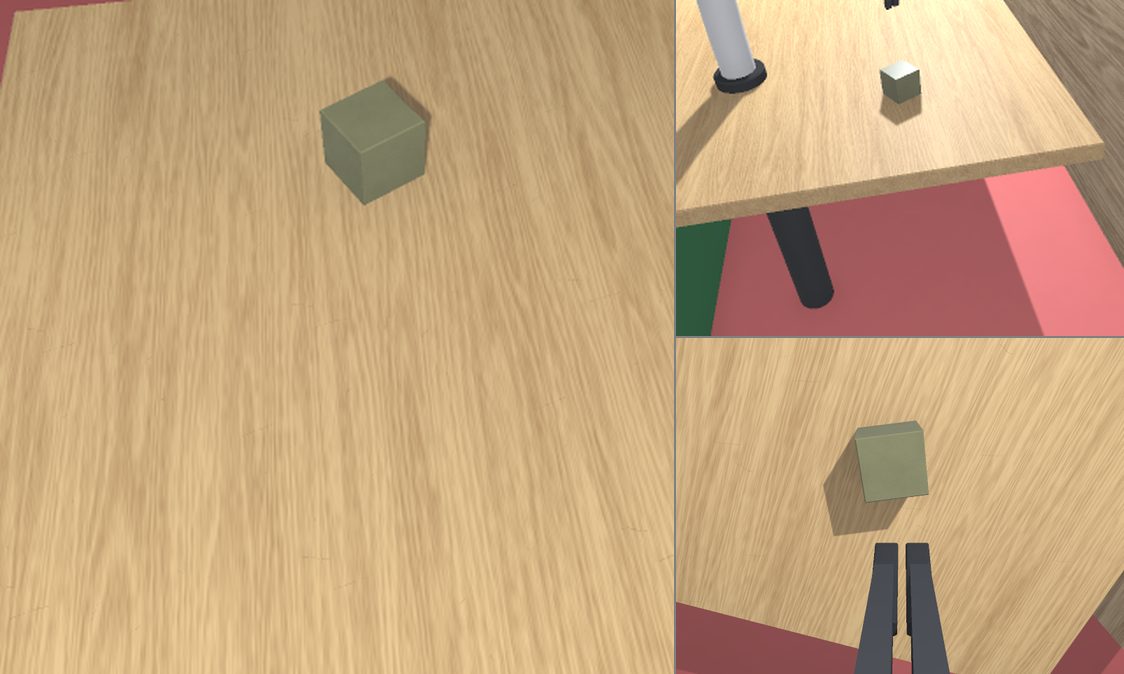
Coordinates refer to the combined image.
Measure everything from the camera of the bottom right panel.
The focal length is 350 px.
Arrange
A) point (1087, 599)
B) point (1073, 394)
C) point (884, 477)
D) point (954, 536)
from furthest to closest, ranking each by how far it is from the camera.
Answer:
1. point (1087, 599)
2. point (954, 536)
3. point (1073, 394)
4. point (884, 477)

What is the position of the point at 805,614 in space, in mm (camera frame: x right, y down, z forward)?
(-88, 101, 326)

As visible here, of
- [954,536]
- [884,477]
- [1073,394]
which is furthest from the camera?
[954,536]

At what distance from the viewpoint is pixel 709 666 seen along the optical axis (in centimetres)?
115.6

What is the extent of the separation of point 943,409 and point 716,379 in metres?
0.16

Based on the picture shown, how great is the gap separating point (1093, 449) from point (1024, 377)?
0.277 ft

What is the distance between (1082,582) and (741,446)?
324 mm

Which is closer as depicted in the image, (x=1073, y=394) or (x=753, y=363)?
(x=753, y=363)

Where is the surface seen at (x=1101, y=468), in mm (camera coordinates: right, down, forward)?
(168, -31, 292)

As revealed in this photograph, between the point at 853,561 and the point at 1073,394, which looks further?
the point at 853,561

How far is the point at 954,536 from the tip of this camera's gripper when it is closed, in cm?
17.4

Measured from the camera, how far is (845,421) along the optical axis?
263mm

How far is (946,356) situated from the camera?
0.25m

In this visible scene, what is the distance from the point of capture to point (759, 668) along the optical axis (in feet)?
3.85

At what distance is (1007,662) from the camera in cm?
36.5

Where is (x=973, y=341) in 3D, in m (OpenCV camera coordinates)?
(0.052, -0.117, 0.249)

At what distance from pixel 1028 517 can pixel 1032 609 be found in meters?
0.10

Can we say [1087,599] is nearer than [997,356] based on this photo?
No

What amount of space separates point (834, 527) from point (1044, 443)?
0.603 feet

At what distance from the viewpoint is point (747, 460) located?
0.884 ft

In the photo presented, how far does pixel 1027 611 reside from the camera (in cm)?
34.2

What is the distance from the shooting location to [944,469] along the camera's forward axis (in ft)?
0.93

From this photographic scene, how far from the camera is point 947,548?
12.20 inches

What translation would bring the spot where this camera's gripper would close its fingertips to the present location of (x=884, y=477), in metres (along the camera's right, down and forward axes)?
(-0.011, -0.036, 0.097)

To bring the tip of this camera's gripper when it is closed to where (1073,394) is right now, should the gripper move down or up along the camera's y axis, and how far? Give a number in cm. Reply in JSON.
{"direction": "up", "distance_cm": 10.2}

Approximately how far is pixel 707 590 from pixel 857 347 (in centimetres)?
24.1

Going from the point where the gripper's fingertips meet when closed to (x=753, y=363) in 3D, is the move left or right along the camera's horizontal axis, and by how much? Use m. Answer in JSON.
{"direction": "left", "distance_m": 0.103}
